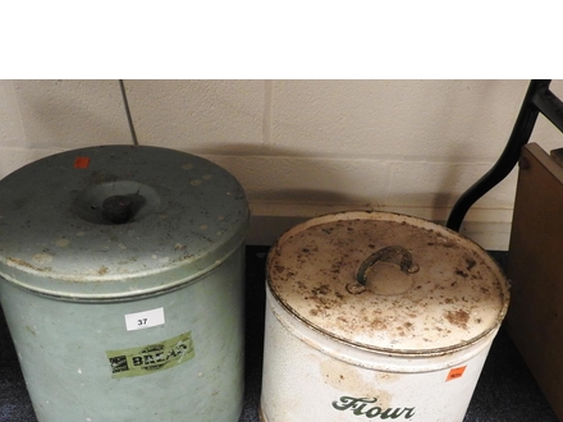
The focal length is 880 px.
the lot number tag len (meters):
0.043
